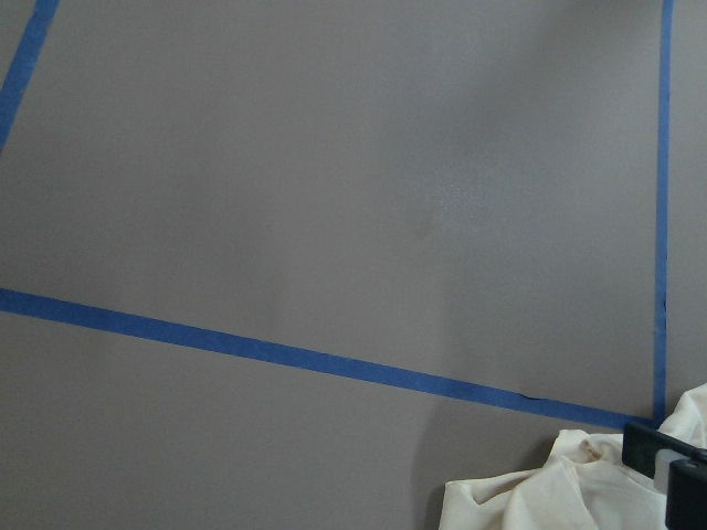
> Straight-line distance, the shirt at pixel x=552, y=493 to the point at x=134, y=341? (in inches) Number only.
8.9
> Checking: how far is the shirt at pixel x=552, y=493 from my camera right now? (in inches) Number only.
10.6
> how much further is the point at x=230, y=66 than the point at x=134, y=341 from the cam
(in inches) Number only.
1.6
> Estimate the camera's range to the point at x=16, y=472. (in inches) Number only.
8.7
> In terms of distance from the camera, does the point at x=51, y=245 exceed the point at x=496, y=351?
No
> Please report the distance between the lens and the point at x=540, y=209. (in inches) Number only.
12.8
